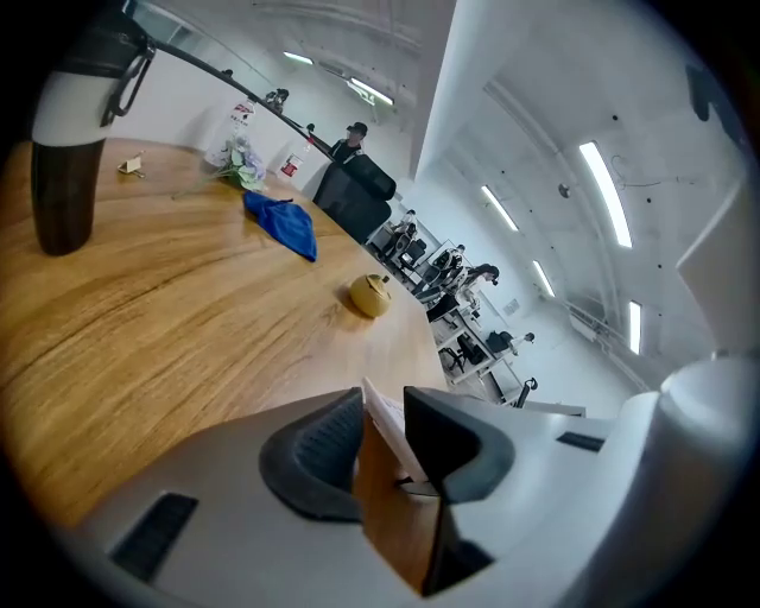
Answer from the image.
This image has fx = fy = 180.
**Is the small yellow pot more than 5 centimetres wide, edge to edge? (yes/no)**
Yes.

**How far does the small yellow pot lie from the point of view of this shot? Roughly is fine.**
36 centimetres.

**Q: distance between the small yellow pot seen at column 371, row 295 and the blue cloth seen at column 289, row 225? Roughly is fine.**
25 centimetres.

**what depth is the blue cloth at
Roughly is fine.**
37 centimetres.

